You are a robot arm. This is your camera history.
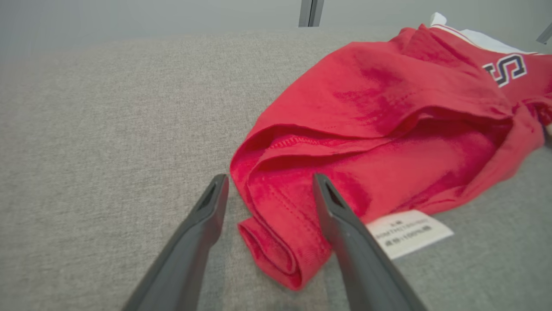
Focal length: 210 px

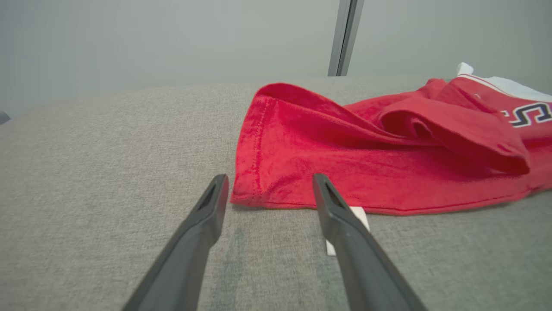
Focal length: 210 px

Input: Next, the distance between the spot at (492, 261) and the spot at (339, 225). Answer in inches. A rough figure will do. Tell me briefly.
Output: Close to 5in.
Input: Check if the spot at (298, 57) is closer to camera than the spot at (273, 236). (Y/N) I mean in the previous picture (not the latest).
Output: N
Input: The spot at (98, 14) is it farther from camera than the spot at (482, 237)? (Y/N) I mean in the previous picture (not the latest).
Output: Y
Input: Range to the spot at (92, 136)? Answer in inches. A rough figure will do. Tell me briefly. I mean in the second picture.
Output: The spot at (92, 136) sits about 8in away.
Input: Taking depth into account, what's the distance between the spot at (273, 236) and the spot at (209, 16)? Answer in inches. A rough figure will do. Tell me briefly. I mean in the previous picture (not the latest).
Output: My estimate is 23in.
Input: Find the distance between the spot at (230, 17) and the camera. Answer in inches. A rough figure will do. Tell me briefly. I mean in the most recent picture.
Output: Looks like 20in.
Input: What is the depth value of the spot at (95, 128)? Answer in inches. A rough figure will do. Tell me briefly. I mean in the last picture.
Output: About 9in.
